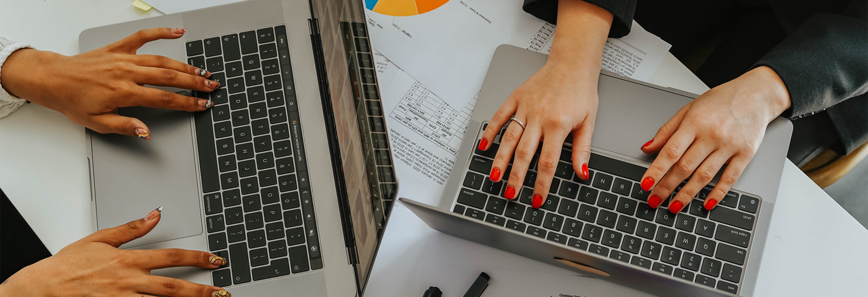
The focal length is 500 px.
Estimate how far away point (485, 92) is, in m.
0.599
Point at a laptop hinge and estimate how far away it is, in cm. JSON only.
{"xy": [333, 144], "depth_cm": 54.3}
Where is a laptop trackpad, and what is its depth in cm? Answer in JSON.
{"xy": [148, 175], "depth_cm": 54.8}
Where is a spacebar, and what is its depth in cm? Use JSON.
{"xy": [207, 151], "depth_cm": 55.7}
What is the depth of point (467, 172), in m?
0.552
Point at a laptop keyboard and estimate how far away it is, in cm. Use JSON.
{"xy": [253, 158], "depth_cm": 55.3}
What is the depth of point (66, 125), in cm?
58.8
